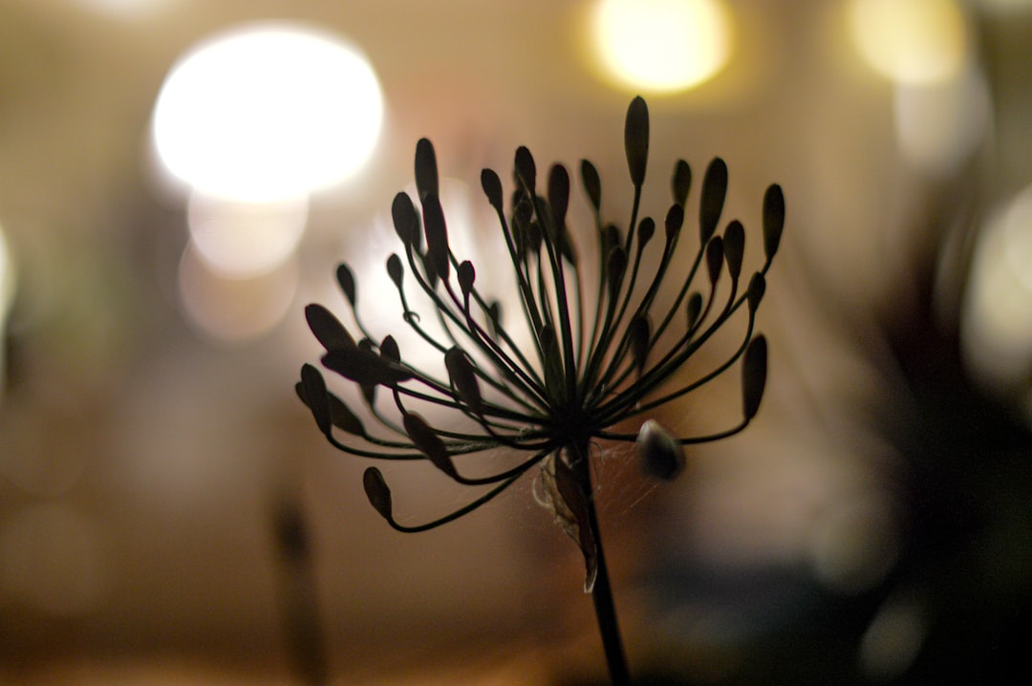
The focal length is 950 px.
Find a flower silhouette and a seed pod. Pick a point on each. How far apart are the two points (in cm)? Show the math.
Flower silhouette: pixel (562, 328), depth ≈ 23.0 cm
Seed pod: pixel (636, 139), depth ≈ 23.5 cm
Gap across the image ≈ 5.1 cm
Depth gap = 23.5 − 23.0 = 0.5 cm
Total distance = √(gap across the image² + depth gap²) = √(5.1² + 0.5²) = 5.1 cm
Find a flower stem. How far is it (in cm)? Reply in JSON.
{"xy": [604, 586], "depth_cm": 21.8}
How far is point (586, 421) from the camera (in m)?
0.231
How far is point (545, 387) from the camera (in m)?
0.230
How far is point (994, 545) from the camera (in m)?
0.332
